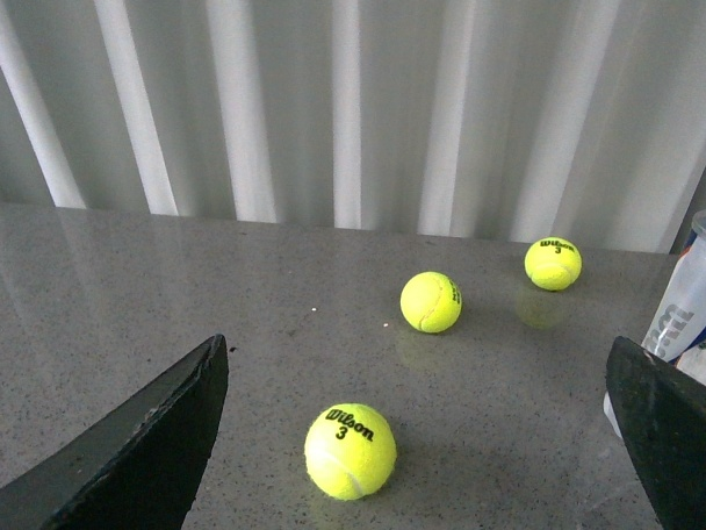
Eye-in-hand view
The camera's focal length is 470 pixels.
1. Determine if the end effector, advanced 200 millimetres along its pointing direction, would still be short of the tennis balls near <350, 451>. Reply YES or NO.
NO
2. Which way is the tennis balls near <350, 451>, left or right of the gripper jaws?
Left
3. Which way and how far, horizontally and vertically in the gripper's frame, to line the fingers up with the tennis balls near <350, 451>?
24 millimetres to the left; 213 millimetres down
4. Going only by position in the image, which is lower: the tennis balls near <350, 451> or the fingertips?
The tennis balls near <350, 451>
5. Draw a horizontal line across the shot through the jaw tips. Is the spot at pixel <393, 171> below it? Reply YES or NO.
NO
